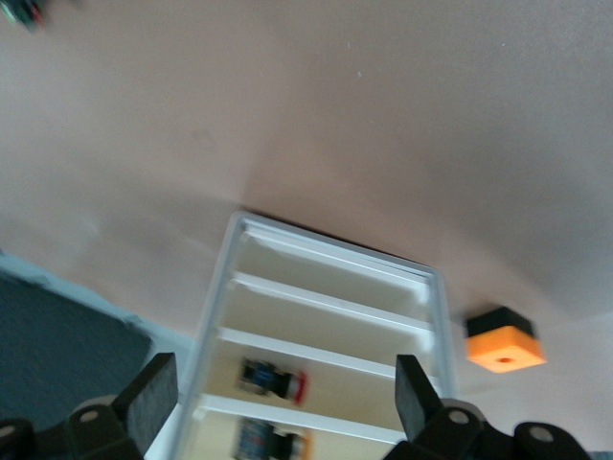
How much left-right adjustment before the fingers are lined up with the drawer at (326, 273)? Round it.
3cm to the right
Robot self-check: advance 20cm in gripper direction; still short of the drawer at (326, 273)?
Yes
